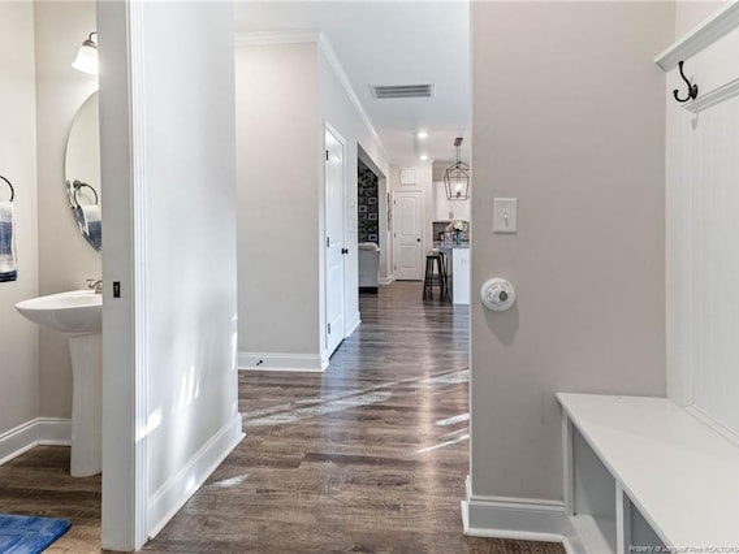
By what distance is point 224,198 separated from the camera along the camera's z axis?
2.54 m

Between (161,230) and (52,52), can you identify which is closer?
(161,230)

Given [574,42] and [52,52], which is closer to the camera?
[574,42]

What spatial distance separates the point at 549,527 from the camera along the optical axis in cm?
178

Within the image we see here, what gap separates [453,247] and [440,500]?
232 inches

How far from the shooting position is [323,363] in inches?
160

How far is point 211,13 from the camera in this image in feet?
7.63

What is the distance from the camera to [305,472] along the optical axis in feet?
7.45

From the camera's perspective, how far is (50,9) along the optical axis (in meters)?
2.49

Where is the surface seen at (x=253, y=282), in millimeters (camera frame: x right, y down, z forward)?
(-942, 48, 4064)

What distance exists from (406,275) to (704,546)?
1077 cm

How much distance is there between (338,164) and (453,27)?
1667 mm

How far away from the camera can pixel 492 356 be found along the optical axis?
1.81 meters

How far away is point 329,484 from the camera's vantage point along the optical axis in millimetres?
2165

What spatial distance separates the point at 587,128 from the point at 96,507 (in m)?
2.31

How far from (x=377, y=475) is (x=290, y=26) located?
10.4ft

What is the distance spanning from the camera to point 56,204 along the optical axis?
2533 mm

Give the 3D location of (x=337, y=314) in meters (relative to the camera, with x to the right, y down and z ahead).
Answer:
(-0.31, 0.36, 4.88)

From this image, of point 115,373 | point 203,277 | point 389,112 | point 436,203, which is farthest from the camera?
point 436,203

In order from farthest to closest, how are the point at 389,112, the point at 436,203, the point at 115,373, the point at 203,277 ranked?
the point at 436,203, the point at 389,112, the point at 203,277, the point at 115,373

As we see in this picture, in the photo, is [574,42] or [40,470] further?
[40,470]

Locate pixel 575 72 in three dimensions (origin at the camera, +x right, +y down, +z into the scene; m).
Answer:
(0.69, -0.69, 1.73)

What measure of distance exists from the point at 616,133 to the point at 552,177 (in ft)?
0.81
